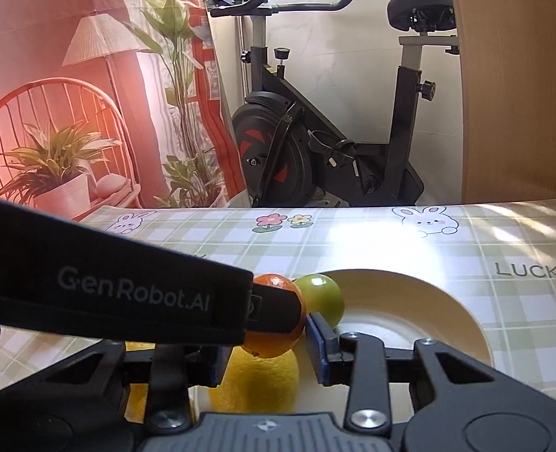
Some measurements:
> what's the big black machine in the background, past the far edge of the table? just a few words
an exercise bike
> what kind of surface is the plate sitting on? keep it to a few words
a table with a checked, bunny-print cover
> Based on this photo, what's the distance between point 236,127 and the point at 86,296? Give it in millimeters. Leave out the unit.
1348
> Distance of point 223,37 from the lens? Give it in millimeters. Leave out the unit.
1317
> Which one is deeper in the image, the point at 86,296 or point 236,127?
point 236,127
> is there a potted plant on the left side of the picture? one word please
yes
